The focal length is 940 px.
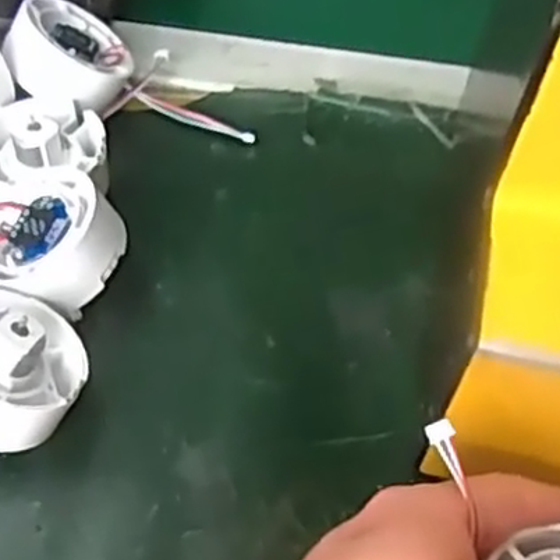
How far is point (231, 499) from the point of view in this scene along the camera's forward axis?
30.1cm

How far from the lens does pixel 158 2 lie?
30.44 inches

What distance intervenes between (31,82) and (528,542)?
10.62 inches

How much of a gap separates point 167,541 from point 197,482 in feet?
0.077

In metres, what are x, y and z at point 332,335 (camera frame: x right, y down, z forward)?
(0.019, 0.021, 0.353)

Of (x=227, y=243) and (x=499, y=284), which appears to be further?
(x=227, y=243)

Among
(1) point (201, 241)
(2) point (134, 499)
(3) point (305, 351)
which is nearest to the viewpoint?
(2) point (134, 499)

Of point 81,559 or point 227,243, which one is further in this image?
point 227,243

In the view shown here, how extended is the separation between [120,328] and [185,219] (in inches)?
2.44

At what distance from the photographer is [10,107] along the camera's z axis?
15.40 inches

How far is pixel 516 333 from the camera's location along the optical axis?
26.5 centimetres

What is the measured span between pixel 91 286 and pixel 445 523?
6.34 inches

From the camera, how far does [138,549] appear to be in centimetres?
28.8

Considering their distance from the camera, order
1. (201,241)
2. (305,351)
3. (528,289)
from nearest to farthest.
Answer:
(528,289), (305,351), (201,241)

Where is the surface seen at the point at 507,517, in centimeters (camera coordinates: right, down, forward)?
(6.3, 6.7, 26.6)

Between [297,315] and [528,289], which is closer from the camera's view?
[528,289]

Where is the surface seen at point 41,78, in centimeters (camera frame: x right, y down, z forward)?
(-10.2, -8.5, 39.7)

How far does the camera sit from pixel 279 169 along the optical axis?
414mm

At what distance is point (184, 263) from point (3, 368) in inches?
3.98

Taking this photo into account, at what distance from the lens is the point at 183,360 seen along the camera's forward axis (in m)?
0.341

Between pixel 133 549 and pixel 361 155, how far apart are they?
21.0 centimetres

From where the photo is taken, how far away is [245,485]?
0.305 m

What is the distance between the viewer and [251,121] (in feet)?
1.385
